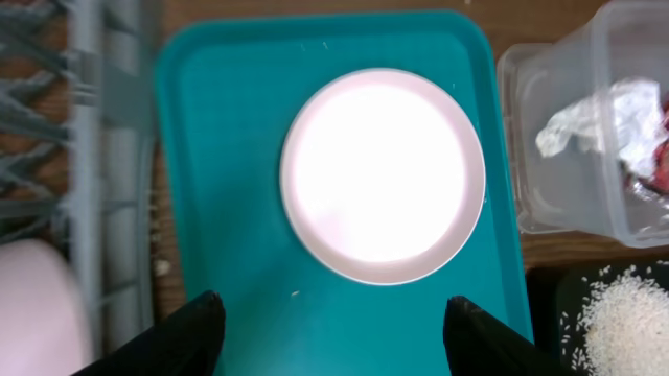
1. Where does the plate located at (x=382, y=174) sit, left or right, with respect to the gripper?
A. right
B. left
A. right
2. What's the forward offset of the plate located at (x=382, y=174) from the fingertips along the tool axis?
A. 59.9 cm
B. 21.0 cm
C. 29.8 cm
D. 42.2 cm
B. 21.0 cm
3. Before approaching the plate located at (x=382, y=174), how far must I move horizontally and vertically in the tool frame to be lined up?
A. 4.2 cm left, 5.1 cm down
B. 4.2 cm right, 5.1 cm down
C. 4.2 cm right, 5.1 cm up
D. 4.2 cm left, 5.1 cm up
B. 4.2 cm right, 5.1 cm down
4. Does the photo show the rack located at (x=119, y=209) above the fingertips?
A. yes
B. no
A. yes
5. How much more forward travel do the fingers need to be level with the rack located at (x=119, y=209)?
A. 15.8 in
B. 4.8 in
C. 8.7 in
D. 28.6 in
B. 4.8 in
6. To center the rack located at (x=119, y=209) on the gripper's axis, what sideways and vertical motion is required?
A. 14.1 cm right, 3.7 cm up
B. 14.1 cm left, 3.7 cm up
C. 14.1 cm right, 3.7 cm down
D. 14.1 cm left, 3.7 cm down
D. 14.1 cm left, 3.7 cm down
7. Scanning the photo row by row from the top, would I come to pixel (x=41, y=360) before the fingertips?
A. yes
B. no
B. no
